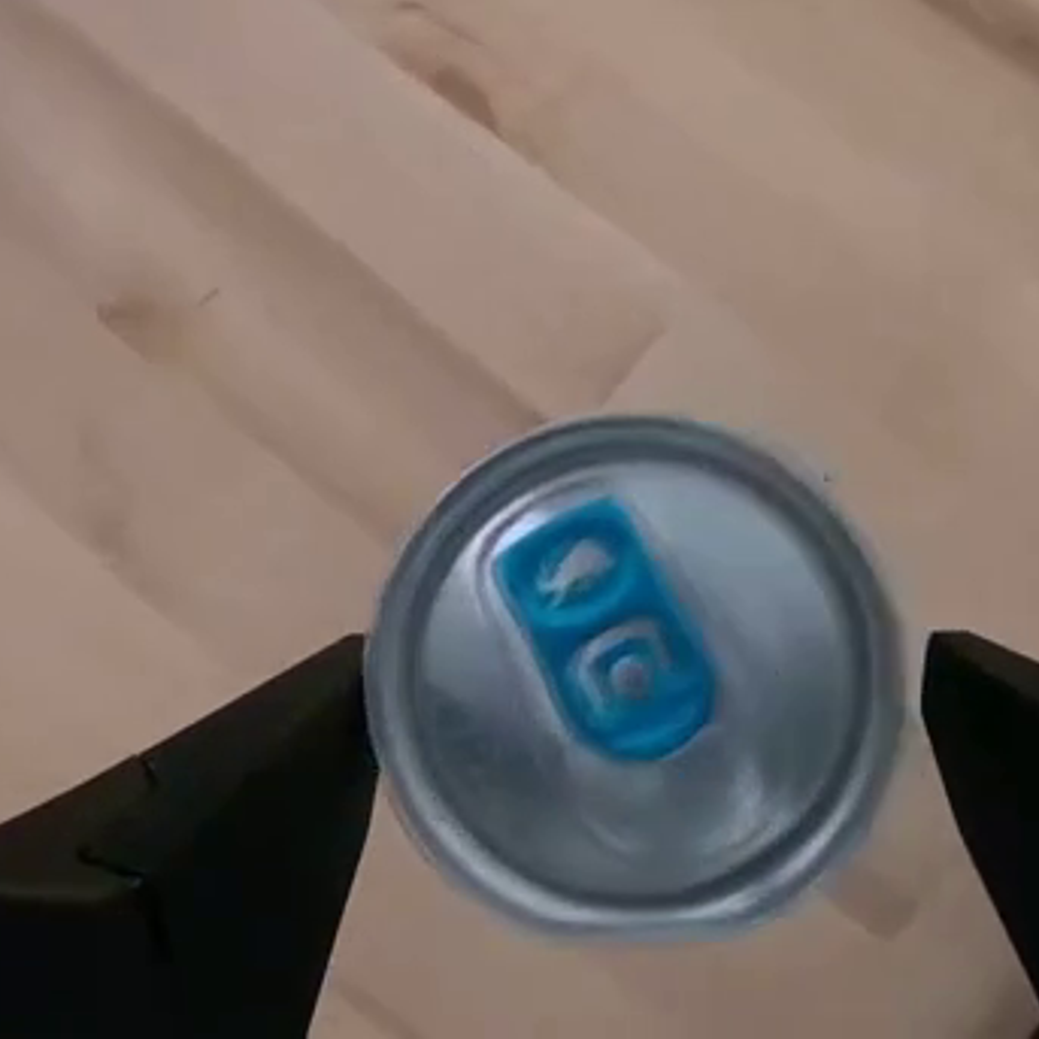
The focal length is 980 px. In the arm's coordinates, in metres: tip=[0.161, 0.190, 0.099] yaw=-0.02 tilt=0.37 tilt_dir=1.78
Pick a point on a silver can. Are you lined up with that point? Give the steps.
Silver can: pixel (637, 701)
Going straight down, the gripper lands at: (667, 665)
Error right in the image ≈ -0.003 m
Error up in the image ≈ -0.001 m
Image right, in the arm's axes = (cos(yaw), sin(yaw)) = (cos(-0.02), sin(-0.02)) = (1.000, -0.020)
Image up, in the arm's axes = (-sin(yaw), cos(yaw)) = (0.020, 1.000)
Move = error right · image right + error up · image up = -0.003 · (1.000, -0.020) + (-0.001) · (0.020, 1.000) = (-0.003, -0.001) m
New position = tip + move = (0.161, 0.190) + (-0.003, -0.001) = (0.158, 0.189) m
Distance to move = √((-0.003)² + (-0.001)²) = 0.003 m
Lined up (within 0.02 m)? 0.003 < 0.02, so yes
